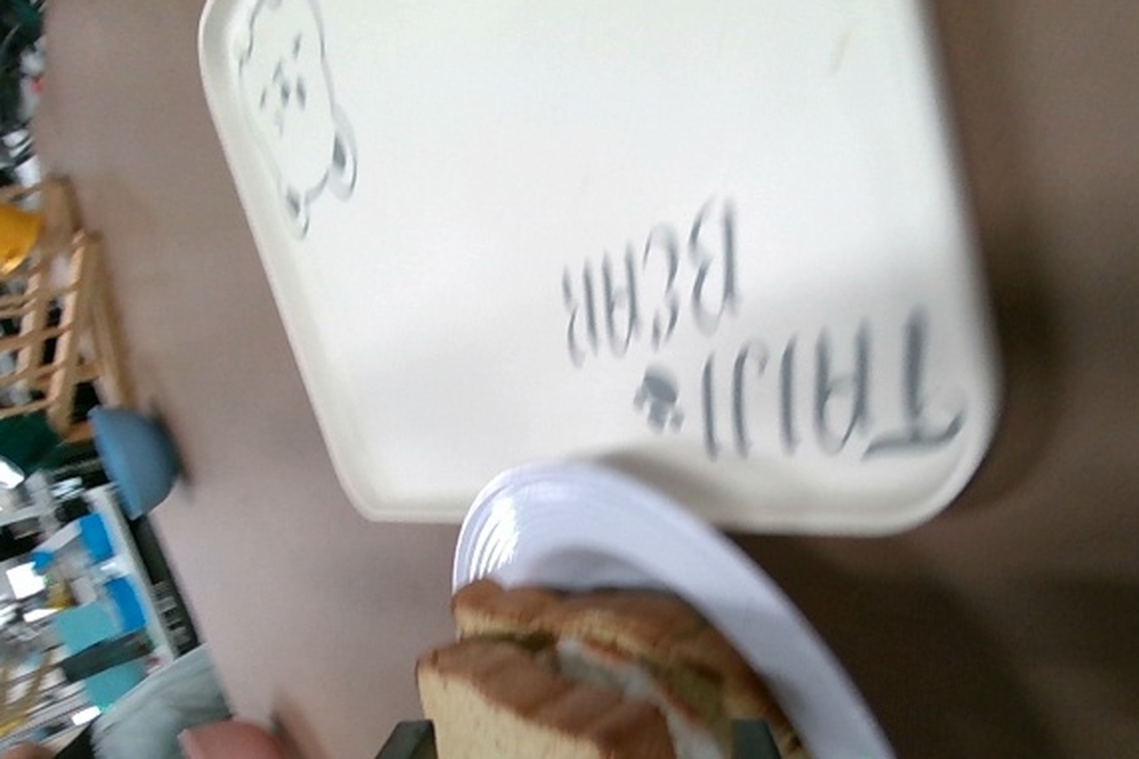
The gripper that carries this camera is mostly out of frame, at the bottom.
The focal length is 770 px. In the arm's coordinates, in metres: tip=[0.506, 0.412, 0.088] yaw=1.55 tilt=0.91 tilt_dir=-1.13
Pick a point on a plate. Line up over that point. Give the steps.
Plate: pixel (552, 524)
Where the gripper would land: (749, 639)
Offset right in the image ≈ -0.086 m
Offset up in the image ≈ -0.006 m, ignoring height (the point only appears above the landing spot because of the viewpoint)
Image right, in the arm's axes = (cos(yaw), sin(yaw)) = (cos(1.55), sin(1.55)) = (0.021, 1.000)
Image up, in the arm's axes = (-sin(yaw), cos(yaw)) = (-1.000, 0.021)
Move = offset right * image right + offset up * image up = -0.086 * (0.021, 1.000) + (-0.006) * (-1.000, 0.021) = (0.004, -0.086) m
New position = tip + move = (0.506, 0.412) + (0.004, -0.086) = (0.510, 0.326) m
Length of the move = sqrt(0.004^2 + (-0.086)^2) = 0.086 m
Lined up already (within 0.02 m)? 0.086 >= 0.02, so no
